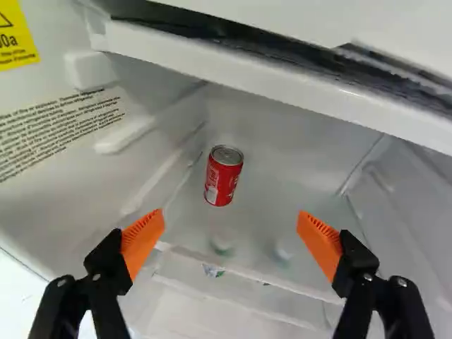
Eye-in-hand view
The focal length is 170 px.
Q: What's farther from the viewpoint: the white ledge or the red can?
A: The red can, it's more distant.
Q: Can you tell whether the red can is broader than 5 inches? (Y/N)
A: N
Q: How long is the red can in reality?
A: Maybe 4.4 inches.
